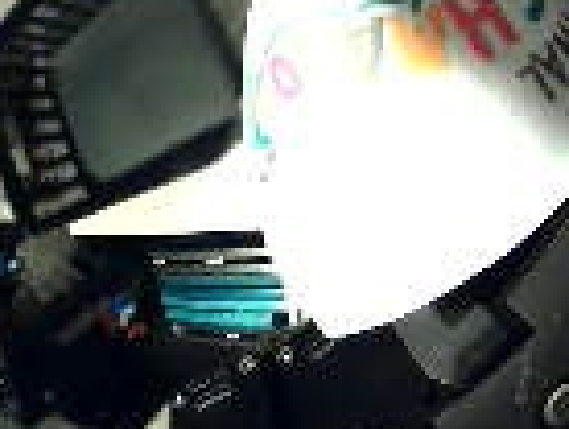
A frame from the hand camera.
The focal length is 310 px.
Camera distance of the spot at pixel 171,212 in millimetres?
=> 424
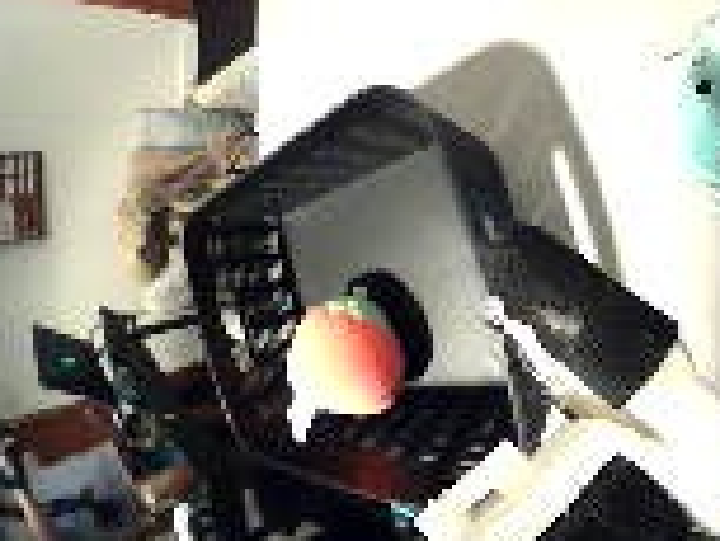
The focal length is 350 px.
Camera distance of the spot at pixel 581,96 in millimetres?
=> 221
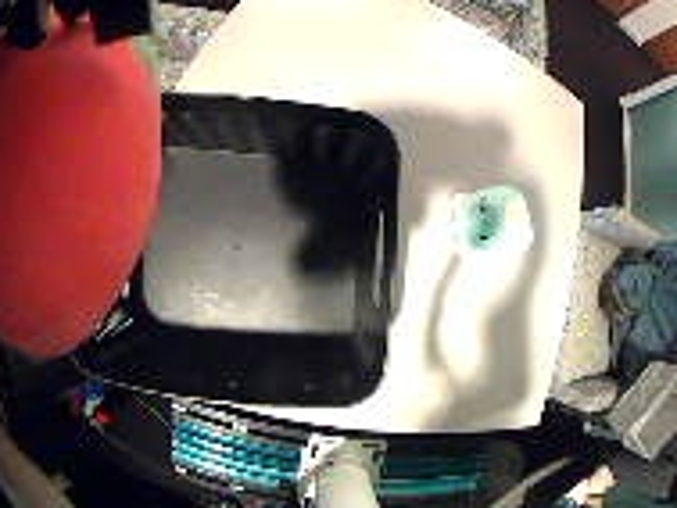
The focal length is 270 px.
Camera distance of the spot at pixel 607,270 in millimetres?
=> 764
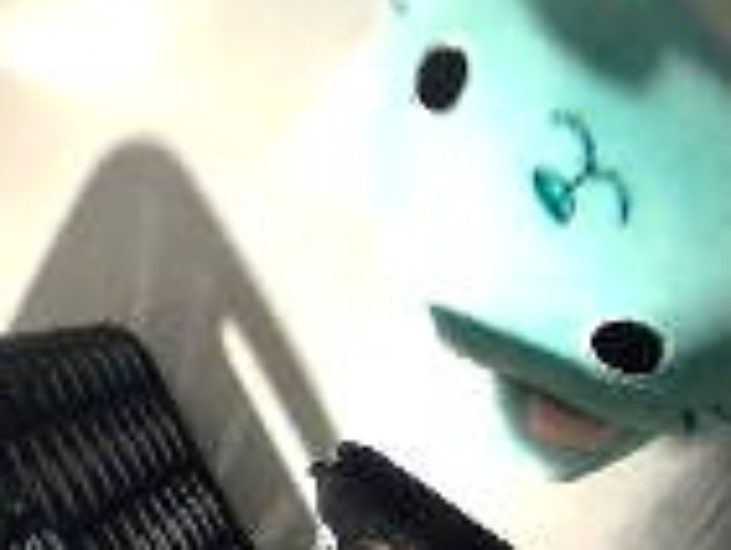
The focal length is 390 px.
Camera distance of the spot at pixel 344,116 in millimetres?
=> 133
